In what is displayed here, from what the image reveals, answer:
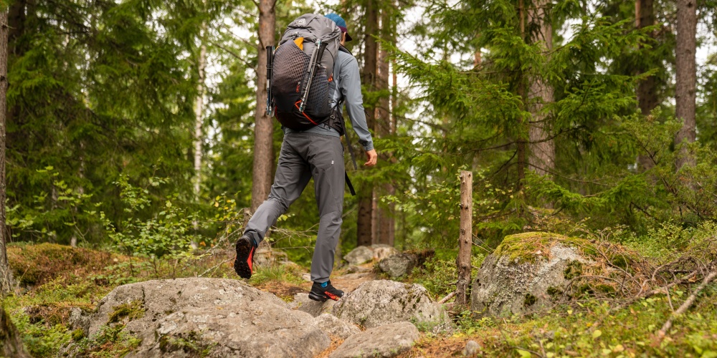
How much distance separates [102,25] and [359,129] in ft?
31.7

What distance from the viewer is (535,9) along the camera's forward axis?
25.8 ft

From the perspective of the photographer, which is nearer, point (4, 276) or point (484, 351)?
point (484, 351)

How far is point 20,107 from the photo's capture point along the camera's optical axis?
36.3 ft

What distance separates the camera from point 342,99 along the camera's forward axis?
4820 millimetres

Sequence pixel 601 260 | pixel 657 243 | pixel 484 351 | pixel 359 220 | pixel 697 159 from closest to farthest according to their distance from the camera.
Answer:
pixel 484 351 → pixel 601 260 → pixel 657 243 → pixel 697 159 → pixel 359 220

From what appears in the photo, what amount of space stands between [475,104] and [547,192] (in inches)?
62.2

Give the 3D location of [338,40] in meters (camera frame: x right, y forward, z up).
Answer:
(-0.19, 4.70, 1.27)

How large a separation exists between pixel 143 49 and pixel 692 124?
12204mm

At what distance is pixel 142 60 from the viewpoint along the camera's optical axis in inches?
454

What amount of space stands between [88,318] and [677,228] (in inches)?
226

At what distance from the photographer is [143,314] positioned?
4.19 metres

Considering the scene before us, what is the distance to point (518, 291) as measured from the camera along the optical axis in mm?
4121

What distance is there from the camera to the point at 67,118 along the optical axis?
11406 millimetres

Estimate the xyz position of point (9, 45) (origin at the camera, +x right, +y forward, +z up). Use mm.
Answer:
(-7258, 10703, 2782)

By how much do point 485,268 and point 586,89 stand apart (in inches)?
138

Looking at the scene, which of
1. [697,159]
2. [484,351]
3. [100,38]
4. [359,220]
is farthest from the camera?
[359,220]

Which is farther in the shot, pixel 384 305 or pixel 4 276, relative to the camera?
pixel 4 276

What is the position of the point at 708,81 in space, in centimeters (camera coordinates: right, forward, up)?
(1000, 1468, 277)

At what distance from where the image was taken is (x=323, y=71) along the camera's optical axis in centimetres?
450

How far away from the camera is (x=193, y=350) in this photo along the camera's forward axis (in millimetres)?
3488

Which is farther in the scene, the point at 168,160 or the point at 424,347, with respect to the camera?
the point at 168,160

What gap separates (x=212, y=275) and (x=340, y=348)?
3.56 meters
